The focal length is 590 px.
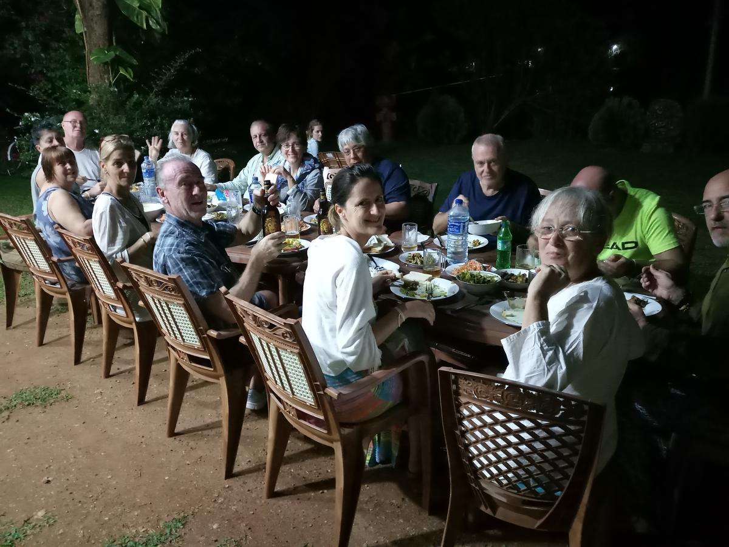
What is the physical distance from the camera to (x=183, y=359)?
2.87m

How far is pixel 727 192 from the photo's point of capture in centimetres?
235

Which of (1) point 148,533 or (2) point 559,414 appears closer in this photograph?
(2) point 559,414

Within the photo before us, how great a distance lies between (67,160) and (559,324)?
3.23 m

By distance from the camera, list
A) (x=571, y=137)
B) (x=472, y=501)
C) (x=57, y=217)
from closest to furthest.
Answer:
(x=472, y=501) < (x=57, y=217) < (x=571, y=137)

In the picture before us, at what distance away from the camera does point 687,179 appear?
984cm

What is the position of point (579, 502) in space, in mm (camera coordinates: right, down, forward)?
(651, 695, 1794)

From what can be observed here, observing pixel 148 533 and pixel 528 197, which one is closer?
pixel 148 533

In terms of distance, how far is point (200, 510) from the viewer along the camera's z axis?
8.40 feet

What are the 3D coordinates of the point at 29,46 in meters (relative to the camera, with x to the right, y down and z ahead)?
(-5.95, -4.03, 10.51)

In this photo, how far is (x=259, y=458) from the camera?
2.92m

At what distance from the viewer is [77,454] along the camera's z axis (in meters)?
2.98

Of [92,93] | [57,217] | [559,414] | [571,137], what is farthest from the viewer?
[571,137]

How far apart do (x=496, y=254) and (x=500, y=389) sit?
4.76ft

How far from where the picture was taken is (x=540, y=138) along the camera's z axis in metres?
15.2

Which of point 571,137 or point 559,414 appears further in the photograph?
point 571,137

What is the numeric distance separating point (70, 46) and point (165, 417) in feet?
24.6

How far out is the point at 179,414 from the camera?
3268 millimetres

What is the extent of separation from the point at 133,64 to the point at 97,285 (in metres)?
5.37

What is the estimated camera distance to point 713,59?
13.1 metres

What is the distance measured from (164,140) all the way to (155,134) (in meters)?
0.26

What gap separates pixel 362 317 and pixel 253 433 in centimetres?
140

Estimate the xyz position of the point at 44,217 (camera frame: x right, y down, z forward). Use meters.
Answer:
(-2.12, -0.37, 3.92)
